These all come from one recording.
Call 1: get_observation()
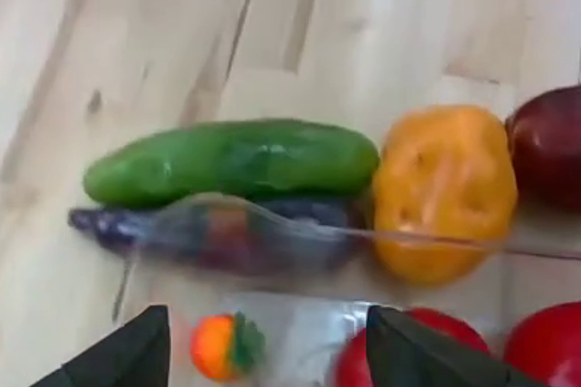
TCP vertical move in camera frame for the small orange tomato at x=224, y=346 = down
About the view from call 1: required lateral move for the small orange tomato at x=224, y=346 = left
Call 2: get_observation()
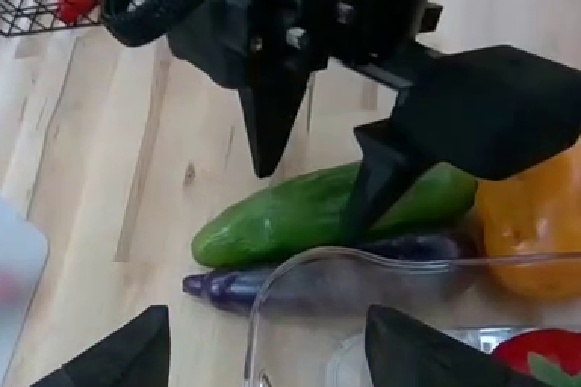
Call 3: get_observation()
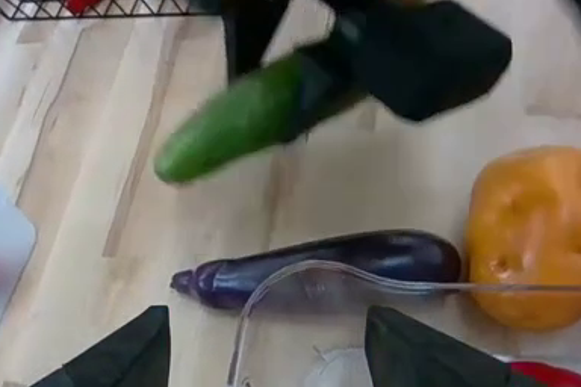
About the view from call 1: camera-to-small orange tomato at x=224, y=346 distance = 23.4 cm
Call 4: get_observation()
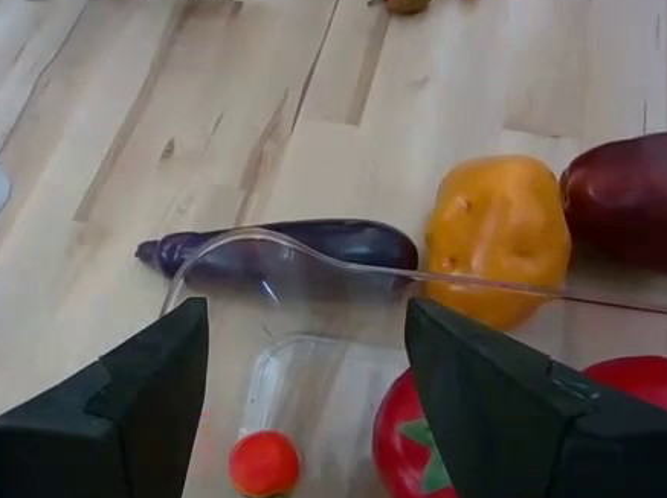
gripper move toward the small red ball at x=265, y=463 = left by 0.9 cm, down by 12.0 cm, forward by 7.7 cm
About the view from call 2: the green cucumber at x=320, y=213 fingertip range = 17.1 cm
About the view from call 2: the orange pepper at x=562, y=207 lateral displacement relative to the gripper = right by 13.4 cm
